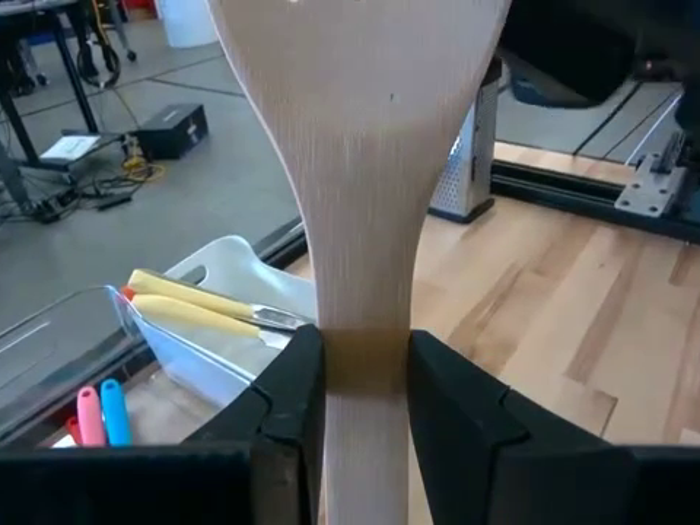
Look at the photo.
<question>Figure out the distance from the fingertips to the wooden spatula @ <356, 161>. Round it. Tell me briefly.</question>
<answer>The wooden spatula @ <356, 161> lies roughly 4 cm from the fingertips.</answer>
